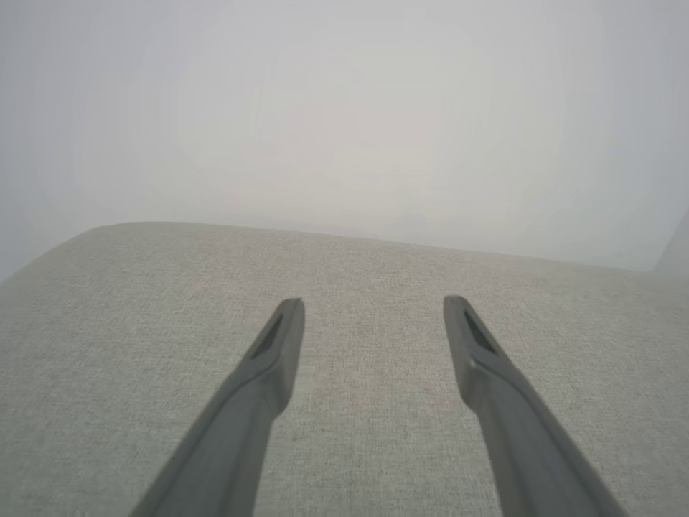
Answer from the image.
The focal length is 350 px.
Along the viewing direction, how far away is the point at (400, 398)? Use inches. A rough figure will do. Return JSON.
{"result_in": 10}
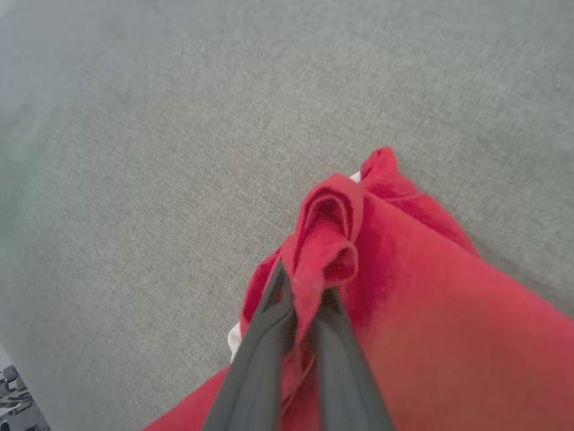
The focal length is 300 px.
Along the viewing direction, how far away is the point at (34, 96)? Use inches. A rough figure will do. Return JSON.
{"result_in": 11}
